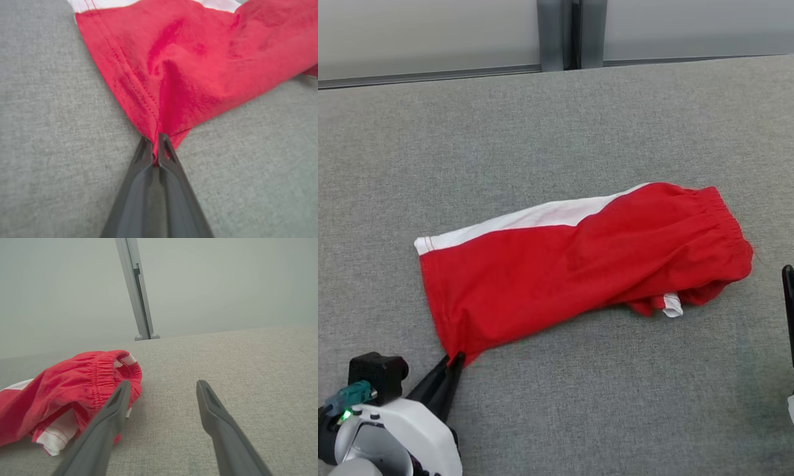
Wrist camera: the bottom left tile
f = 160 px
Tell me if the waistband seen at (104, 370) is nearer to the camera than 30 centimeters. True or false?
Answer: true
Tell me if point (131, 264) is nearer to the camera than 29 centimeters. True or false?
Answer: false
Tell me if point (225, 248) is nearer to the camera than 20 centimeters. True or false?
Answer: false
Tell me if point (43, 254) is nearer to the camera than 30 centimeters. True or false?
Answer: false
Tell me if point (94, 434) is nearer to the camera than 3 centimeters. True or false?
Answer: false
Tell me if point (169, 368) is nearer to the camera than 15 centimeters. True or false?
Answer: false
